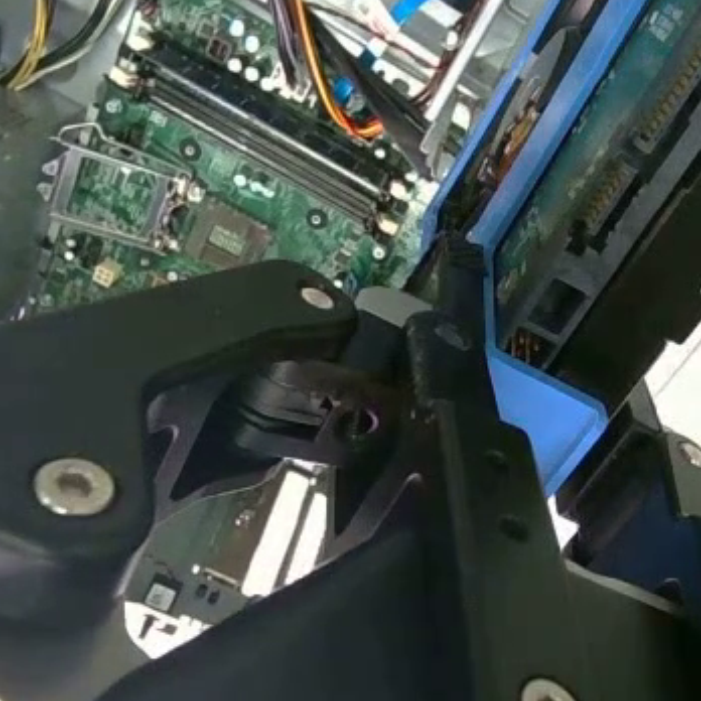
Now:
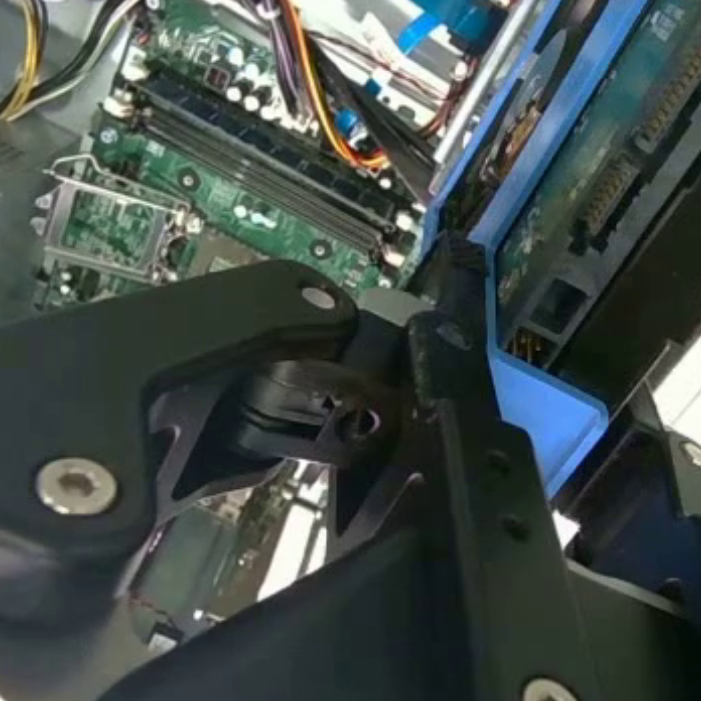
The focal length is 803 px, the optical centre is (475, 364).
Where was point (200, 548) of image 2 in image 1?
[197, 511]
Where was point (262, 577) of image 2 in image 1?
[258, 536]
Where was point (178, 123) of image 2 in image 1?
[180, 94]
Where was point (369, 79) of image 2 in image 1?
[365, 50]
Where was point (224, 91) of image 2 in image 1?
[226, 62]
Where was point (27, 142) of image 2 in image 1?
[34, 110]
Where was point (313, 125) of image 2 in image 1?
[311, 96]
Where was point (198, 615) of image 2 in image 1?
[196, 570]
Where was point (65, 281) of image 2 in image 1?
[69, 247]
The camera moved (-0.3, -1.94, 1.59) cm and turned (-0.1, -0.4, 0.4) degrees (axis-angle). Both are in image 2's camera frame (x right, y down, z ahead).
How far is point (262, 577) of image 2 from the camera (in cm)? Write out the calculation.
Same point in image 1: (258, 536)
Lens distortion: small
Corrected for the turn = (258, 536) rotated by (0.1, 0.4, -0.4) degrees = (265, 536)
Disparity in y = 536 - 577 = -41 px
Pixels from centre = 536 - 364 = 172 px
Depth = (focal length * move down - pixels from centre * move ahead) / disparity = (803 * (-1.94) - 172 * 1.59) / (-41) = (-1557.82 - 273.48) / (-41) = -1831.3 / (-41) = 44.7 cm
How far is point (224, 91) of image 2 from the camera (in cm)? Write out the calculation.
Same point in image 1: (226, 62)
Lens distortion: small
Corrected for the turn = (226, 62) rotated by (0.1, 0.4, -0.4) degrees = (230, 63)
Disparity in y = 63 - 91 = -28 px
Pixels from centre = 63 - 364 = -301 px
Depth = (focal length * move down - pixels from centre * move ahead) / disparity = (803 * (-1.94) - (-301) * 1.59) / (-28) = (-1557.82 - (-478.59)) / (-28) = -1079.23 / (-28) = 38.5 cm
